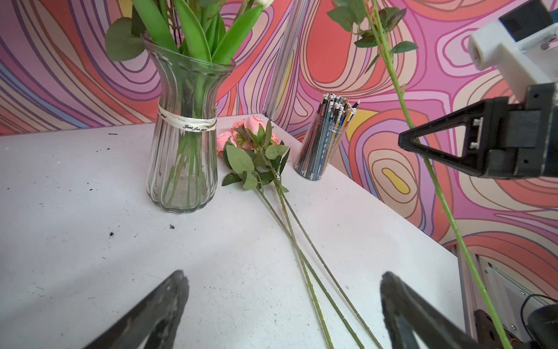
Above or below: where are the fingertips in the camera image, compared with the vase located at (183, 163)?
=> In the camera image, the fingertips are below the vase located at (183, 163).
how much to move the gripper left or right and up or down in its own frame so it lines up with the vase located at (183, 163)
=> Go 13.1 cm to the left and 2.1 cm down.
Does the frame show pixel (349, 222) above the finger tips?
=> Yes.
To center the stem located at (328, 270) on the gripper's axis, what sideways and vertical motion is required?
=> The sideways and vertical offset from the gripper's axis to the stem located at (328, 270) is 7.9 cm to the right and 19.1 cm down.
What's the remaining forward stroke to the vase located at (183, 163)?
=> Looks like 17.7 cm.
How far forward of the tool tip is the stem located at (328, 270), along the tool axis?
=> Still 15.3 cm.
